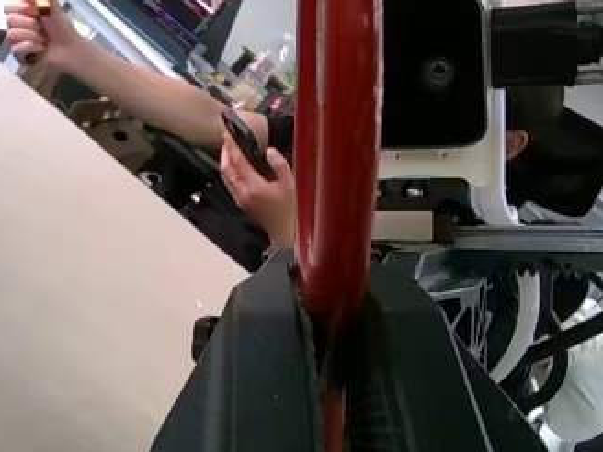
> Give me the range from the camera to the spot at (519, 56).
171 mm
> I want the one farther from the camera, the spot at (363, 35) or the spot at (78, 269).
the spot at (78, 269)
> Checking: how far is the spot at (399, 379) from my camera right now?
70 mm
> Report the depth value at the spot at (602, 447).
352 mm
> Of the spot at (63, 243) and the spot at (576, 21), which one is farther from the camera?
the spot at (63, 243)
